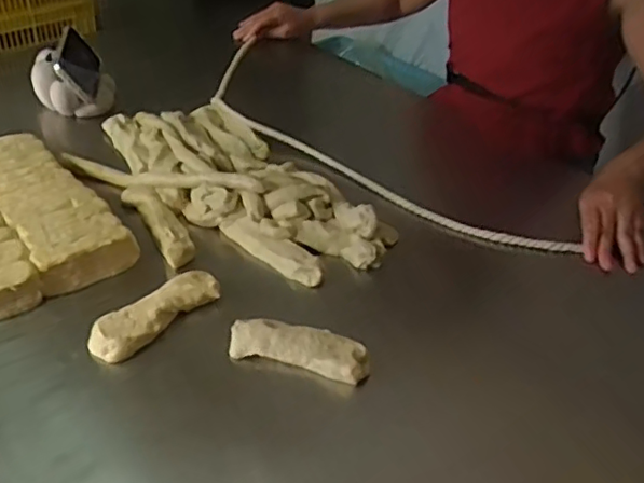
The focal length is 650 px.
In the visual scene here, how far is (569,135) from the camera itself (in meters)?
1.079

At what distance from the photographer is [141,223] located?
82.7 cm

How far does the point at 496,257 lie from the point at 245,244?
0.314m

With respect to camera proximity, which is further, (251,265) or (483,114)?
(483,114)

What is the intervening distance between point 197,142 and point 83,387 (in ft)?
1.342

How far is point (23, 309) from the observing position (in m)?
0.678

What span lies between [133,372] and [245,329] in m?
0.116

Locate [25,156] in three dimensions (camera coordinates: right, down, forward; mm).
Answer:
(-378, -108, 831)

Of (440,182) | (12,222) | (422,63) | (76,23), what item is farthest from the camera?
(76,23)

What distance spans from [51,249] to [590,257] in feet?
2.019

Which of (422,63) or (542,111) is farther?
(422,63)

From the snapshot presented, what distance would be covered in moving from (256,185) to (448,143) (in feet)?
1.830

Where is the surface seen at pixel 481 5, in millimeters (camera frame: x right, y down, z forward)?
(272, -401, 1109)

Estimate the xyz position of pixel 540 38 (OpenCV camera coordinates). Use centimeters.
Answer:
(35.4, -32.8, 105.1)

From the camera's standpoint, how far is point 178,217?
2.670ft

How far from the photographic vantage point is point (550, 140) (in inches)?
42.54

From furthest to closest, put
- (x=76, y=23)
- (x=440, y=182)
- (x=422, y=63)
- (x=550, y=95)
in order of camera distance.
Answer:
(x=76, y=23)
(x=422, y=63)
(x=440, y=182)
(x=550, y=95)

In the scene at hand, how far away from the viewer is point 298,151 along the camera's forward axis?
0.950 metres

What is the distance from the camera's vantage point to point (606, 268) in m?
0.753

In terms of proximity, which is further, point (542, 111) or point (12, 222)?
point (542, 111)

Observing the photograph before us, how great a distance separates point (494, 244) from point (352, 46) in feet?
4.495

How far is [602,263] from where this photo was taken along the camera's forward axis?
76.2 cm

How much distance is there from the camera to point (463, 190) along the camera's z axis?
1225 millimetres
